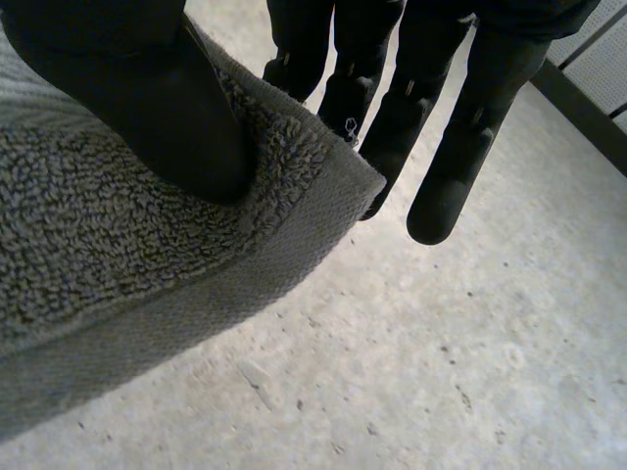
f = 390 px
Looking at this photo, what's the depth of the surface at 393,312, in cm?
60.7

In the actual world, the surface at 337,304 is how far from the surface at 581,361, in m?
0.492

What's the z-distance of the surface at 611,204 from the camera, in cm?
99.6

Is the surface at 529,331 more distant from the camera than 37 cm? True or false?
true

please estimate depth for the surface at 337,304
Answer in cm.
58.0

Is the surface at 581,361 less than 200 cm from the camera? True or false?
true

